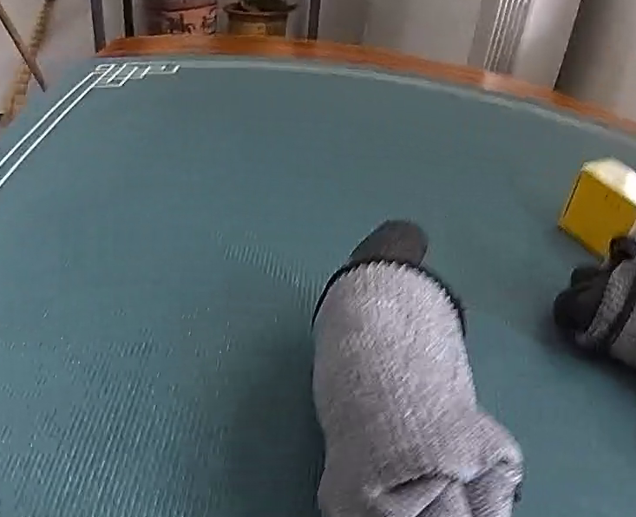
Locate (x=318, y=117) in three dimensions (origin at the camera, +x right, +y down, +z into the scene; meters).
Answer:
(0.002, -0.107, 0.395)

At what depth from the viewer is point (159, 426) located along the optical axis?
16.5 cm

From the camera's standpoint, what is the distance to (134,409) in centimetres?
16.9

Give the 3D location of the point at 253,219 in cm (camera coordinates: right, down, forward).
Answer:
(-3.2, -2.0, 27.1)

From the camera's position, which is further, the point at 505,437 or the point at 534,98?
the point at 534,98

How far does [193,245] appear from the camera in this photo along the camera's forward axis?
0.813ft

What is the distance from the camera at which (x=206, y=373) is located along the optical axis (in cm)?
18.7

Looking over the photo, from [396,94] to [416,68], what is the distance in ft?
0.39

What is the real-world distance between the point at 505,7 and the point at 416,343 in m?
1.20

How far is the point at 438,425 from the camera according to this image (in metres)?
0.12

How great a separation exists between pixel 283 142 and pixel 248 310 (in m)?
0.17

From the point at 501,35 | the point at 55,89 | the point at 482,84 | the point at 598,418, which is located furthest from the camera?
the point at 501,35

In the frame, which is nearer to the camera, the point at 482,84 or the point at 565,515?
the point at 565,515

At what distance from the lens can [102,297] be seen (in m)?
0.21

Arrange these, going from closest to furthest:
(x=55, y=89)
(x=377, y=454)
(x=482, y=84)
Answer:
(x=377, y=454) → (x=55, y=89) → (x=482, y=84)

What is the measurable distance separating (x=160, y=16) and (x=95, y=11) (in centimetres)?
17.6

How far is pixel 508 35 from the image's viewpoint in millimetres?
1144

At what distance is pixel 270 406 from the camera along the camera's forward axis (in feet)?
0.58

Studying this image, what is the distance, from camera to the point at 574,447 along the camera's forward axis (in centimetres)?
18.0

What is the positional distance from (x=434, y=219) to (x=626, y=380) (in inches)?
5.22

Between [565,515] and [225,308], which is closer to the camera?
[565,515]

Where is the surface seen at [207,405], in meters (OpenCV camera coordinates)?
(-0.038, 0.050, 0.175)

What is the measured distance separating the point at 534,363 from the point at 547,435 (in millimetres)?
38
